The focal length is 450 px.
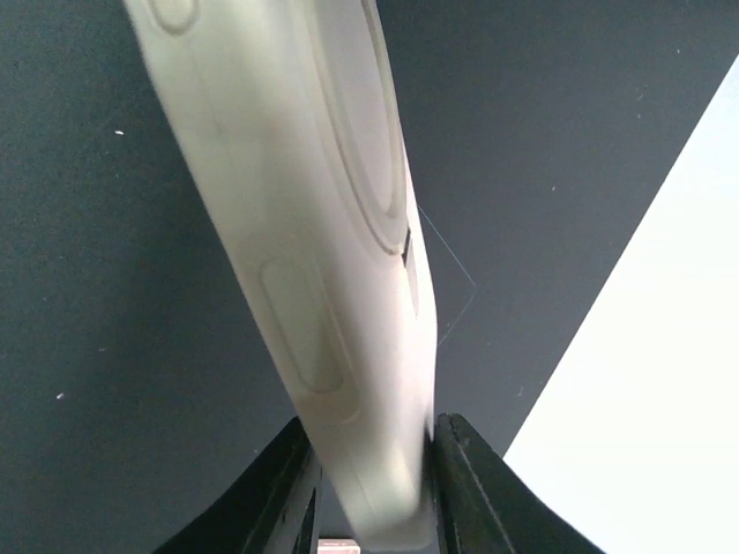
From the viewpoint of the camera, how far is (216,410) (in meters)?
0.283

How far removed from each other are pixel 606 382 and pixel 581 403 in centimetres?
4.4

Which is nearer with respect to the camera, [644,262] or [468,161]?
[468,161]

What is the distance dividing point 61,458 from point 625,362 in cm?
62.3

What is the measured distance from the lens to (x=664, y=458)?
54.2 cm

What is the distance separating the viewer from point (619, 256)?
633 mm

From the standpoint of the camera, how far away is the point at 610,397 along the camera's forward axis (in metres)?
0.597

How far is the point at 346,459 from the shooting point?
0.061 m

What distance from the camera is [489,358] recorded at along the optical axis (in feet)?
1.632

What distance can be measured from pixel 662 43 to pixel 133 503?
0.621 meters

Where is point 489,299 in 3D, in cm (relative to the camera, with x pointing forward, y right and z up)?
(44.5, 12.2, -2.1)

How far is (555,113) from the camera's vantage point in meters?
0.393

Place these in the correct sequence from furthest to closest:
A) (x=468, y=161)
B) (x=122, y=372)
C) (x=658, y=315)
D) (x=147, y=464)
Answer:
(x=658, y=315)
(x=468, y=161)
(x=147, y=464)
(x=122, y=372)

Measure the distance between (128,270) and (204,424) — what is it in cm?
11.6

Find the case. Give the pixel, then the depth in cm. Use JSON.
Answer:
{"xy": [312, 266], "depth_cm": 4.9}

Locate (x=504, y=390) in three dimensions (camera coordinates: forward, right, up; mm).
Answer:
(561, 173, -140)

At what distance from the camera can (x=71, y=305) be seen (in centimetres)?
20.5

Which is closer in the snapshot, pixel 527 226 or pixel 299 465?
pixel 299 465
